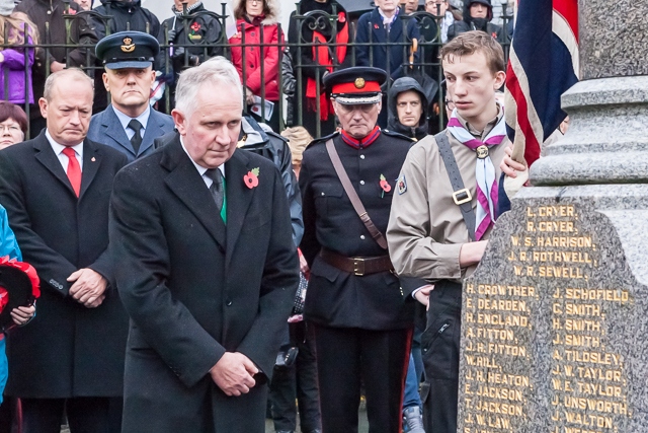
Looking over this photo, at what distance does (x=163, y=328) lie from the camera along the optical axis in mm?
9227

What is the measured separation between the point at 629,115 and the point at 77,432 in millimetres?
4972

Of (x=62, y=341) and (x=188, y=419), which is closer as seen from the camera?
(x=188, y=419)

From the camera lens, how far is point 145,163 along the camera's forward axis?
31.7 feet

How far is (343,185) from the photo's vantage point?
13.5 metres

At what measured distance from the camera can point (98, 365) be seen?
12.0 metres

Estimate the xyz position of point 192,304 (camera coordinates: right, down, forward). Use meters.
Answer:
(-0.52, 0.35, 9.52)

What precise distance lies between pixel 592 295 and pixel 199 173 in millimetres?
2409

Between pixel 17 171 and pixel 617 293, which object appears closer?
pixel 617 293

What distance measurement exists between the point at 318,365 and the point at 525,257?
17.2ft

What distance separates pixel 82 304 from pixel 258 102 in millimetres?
6491

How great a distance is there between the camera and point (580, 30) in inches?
334

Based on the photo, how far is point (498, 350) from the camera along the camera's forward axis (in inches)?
328

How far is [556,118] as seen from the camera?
31.2 ft

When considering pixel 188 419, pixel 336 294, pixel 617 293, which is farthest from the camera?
pixel 336 294

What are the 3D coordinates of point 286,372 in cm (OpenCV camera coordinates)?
(-24, 99, 1530)

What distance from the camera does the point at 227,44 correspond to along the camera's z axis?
16.9 metres

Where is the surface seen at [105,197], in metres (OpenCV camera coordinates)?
(-1.11, -0.10, 12.27)

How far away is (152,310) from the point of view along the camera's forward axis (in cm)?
927

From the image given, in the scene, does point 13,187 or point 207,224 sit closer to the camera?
point 207,224

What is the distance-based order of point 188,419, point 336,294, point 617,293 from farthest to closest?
point 336,294 → point 188,419 → point 617,293

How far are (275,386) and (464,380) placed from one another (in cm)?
683

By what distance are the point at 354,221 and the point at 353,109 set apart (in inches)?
36.8
